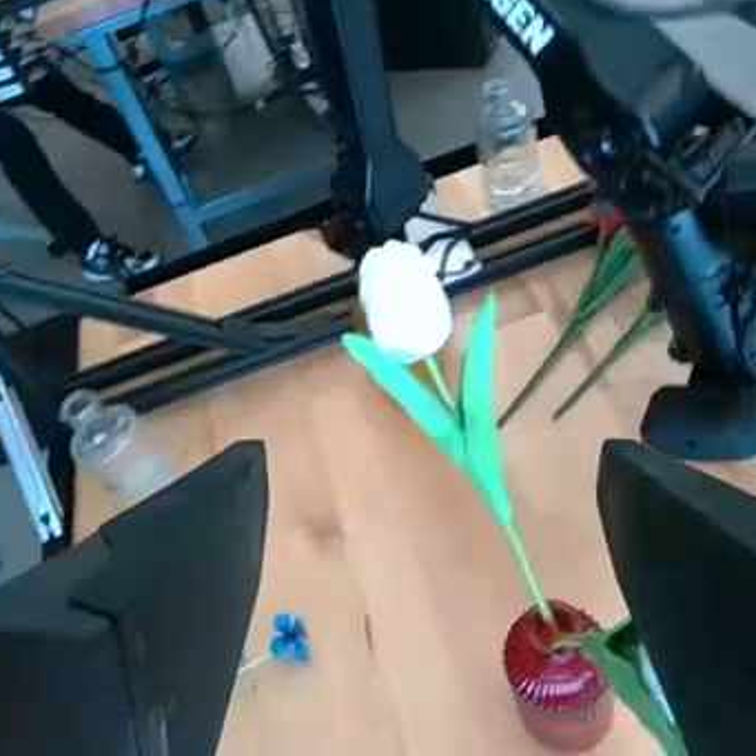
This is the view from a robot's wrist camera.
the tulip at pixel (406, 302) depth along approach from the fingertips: 17 cm
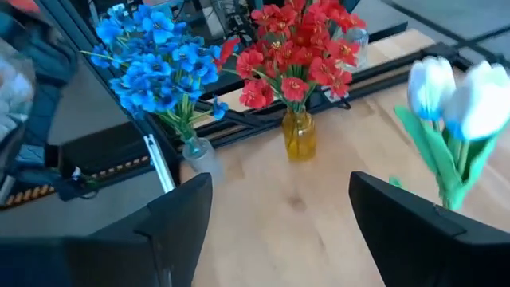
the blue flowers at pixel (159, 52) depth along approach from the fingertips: 24 cm
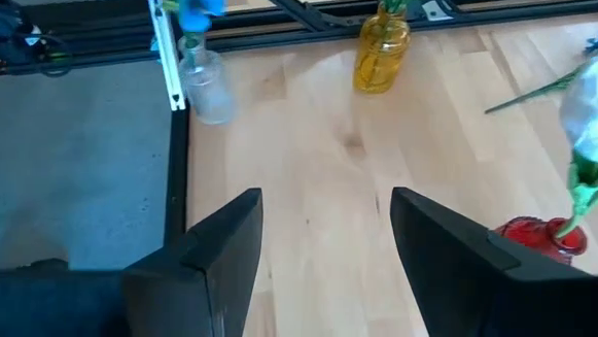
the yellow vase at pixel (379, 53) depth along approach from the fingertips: 36 cm
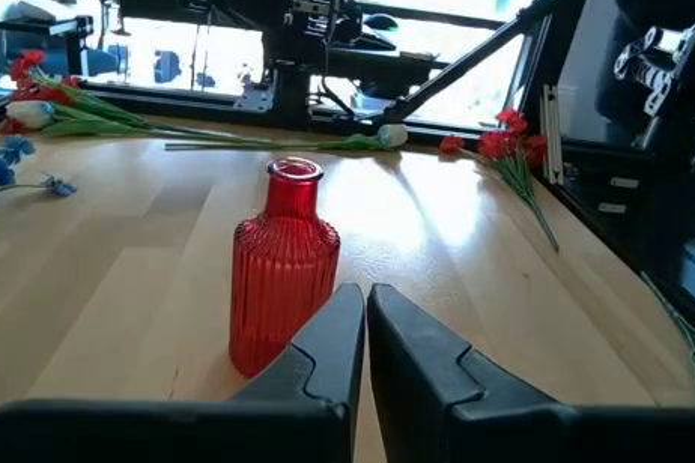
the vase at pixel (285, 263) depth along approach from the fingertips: 13 cm
